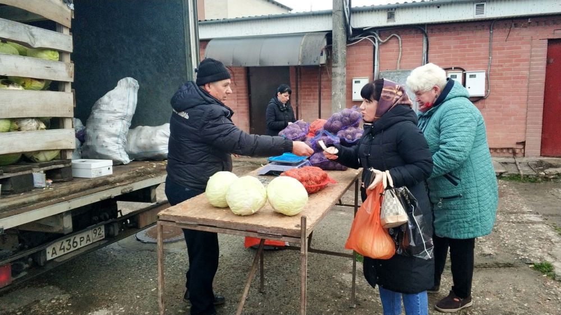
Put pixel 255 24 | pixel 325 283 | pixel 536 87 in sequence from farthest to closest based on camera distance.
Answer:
pixel 255 24 → pixel 536 87 → pixel 325 283

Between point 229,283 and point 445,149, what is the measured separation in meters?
2.23

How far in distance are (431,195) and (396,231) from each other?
85 centimetres

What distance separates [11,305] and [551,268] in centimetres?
494

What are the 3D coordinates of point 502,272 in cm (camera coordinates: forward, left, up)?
(383, -214, -111)

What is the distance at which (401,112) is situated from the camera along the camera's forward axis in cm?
239

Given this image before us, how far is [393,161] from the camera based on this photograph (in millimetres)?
2406

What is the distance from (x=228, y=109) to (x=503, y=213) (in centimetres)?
470

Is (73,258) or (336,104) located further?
(336,104)

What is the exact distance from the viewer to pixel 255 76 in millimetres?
10211

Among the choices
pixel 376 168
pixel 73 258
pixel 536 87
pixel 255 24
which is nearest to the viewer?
pixel 376 168

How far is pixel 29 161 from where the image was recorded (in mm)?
2906

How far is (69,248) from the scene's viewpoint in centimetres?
299

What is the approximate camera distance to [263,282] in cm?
366

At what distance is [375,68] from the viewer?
30.2 ft

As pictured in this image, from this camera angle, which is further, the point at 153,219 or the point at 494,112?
the point at 494,112

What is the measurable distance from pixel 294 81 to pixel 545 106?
217 inches

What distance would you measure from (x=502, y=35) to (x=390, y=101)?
746 centimetres

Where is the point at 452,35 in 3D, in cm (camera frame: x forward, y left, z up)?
(859, -372, 263)

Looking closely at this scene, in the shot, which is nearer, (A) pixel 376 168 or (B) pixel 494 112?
(A) pixel 376 168

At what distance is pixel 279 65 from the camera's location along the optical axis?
911 centimetres

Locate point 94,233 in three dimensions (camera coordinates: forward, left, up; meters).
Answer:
(3.22, 1.51, -0.62)

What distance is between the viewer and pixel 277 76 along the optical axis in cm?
1001
